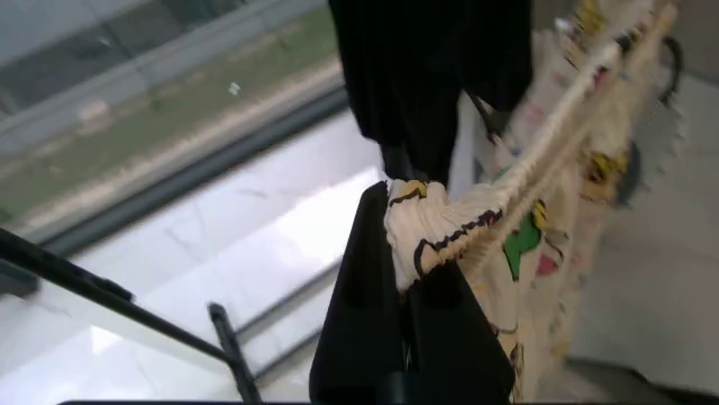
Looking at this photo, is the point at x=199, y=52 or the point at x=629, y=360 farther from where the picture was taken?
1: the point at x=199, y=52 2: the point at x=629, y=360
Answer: 1: the point at x=199, y=52
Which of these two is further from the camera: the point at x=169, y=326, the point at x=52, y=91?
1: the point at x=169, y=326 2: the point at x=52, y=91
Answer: 2: the point at x=52, y=91
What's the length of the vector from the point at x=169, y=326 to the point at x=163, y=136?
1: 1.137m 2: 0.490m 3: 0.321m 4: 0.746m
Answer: 4: 0.746m
